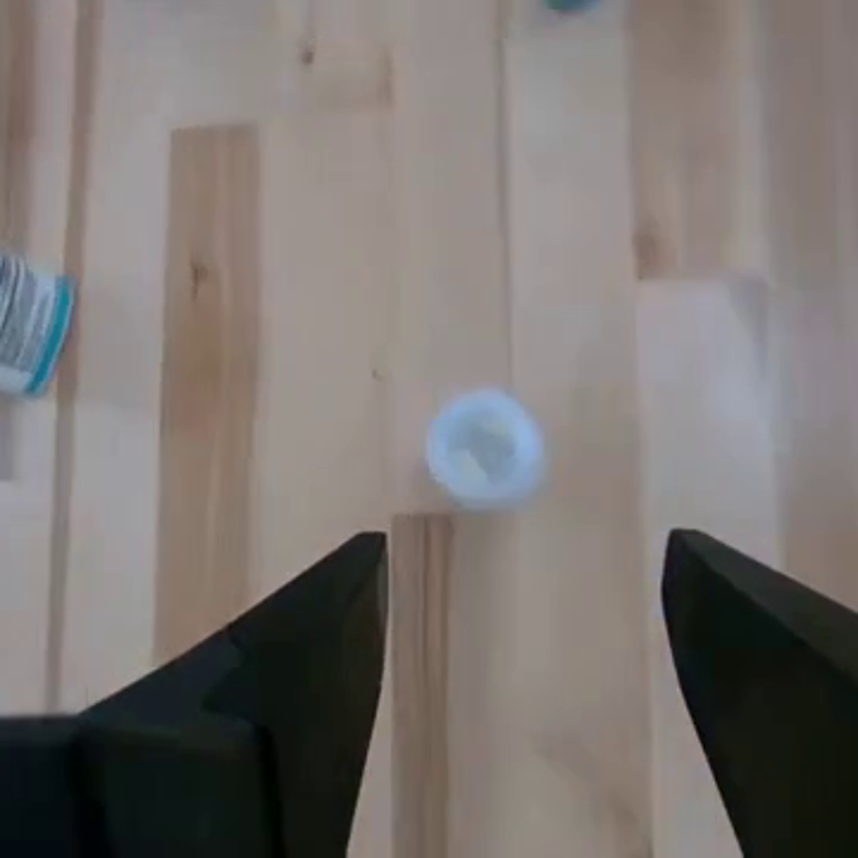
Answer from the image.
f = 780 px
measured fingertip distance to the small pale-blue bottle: 6 inches
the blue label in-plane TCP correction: 7 inches to the left and 0 inches up
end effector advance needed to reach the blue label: 7 inches
